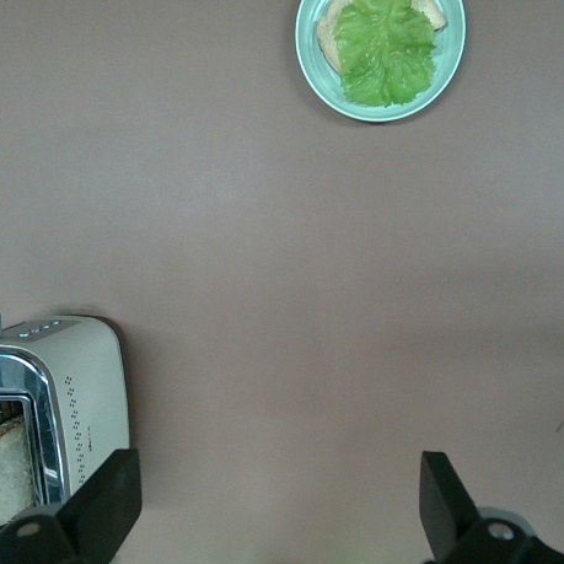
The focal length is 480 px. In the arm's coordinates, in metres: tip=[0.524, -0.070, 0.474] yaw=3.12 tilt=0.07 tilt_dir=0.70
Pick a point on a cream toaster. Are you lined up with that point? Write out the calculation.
Cream toaster: pixel (44, 375)
Spot straight below the gripper: (321, 298)
Error right in the picture ≈ -0.285 m
Error up in the picture ≈ -0.055 m
Picture right, in the arm's axes = (cos(yaw), sin(yaw)) = (cos(3.12), sin(3.12)) = (-1.000, 0.022)
Picture up, in the arm's axes = (-sin(yaw), cos(yaw)) = (-0.022, -1.000)
Move = error right · picture right + error up · picture up = -0.285 · (-1.000, 0.022) + (-0.055) · (-0.022, -1.000) = (0.286, 0.049) m
New position = tip + move = (0.524, -0.070) + (0.286, 0.049) = (0.810, -0.021) m
Length of the move = √(0.286² + 0.049²) = 0.290 m
Lined up (within 0.02 m)? 0.290 ≥ 0.02, so no
